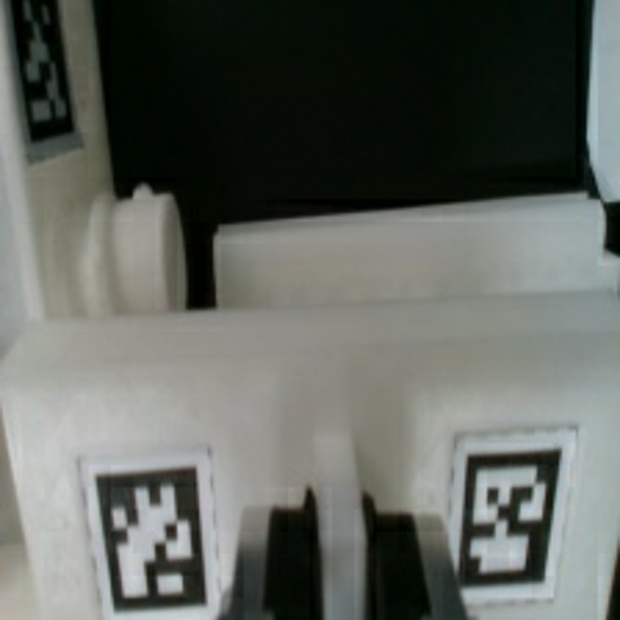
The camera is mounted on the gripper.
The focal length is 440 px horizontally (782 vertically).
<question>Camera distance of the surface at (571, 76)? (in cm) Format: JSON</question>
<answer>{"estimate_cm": 13.7}</answer>
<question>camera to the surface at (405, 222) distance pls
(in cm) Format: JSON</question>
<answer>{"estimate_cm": 13.2}</answer>
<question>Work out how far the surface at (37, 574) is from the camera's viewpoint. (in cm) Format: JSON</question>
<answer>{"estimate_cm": 8.1}</answer>
